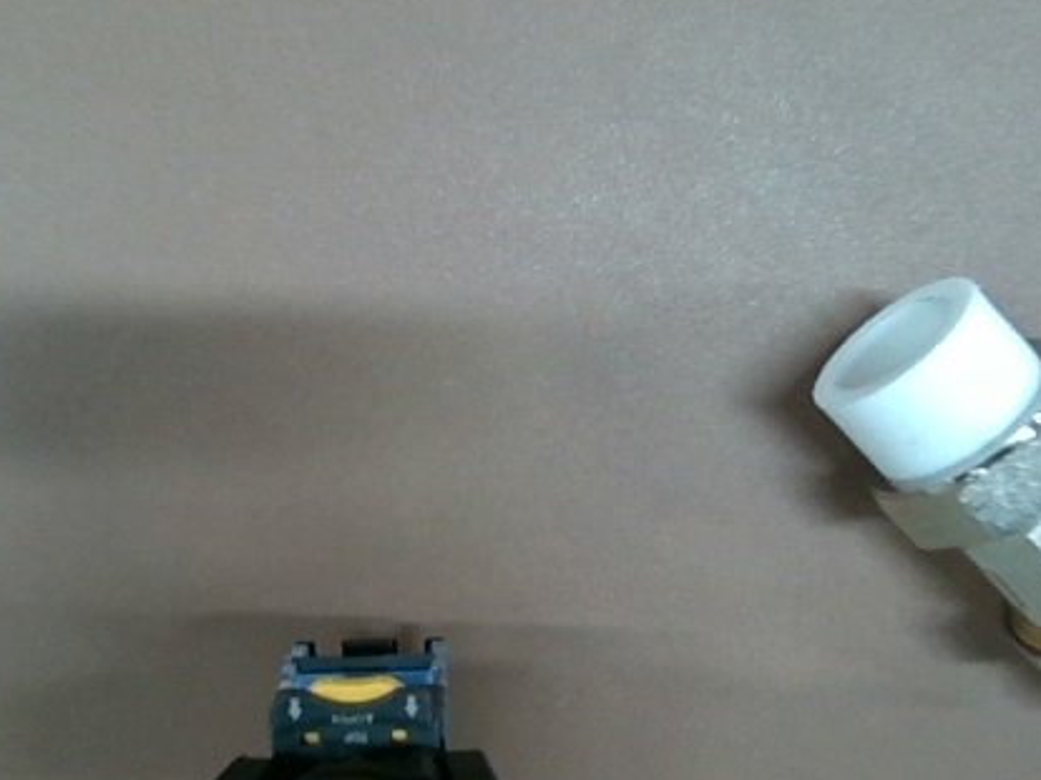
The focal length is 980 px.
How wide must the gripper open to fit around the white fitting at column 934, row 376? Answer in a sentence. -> I'd put it at 3.3 centimeters.
